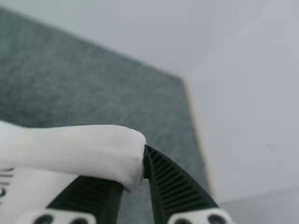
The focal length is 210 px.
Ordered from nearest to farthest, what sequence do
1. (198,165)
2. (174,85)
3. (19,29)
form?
(19,29) → (198,165) → (174,85)

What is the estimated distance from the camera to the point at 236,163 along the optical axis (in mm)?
529

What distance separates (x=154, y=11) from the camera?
0.51 m

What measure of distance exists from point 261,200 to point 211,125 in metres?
0.22

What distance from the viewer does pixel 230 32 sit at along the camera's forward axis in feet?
1.90

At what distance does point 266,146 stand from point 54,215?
49.9 centimetres

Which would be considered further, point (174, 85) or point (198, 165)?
point (174, 85)

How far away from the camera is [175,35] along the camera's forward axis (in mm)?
573

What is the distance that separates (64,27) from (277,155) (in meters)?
0.57

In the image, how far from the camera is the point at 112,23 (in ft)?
1.72

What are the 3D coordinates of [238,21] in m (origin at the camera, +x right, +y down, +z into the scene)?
(0.221, -0.239, 0.554)

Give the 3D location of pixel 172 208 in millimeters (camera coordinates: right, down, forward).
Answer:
(7, 38, 83)

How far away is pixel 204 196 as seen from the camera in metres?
0.09

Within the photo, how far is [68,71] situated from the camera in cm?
46.9

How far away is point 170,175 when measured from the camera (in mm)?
101

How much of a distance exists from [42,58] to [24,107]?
12.8cm
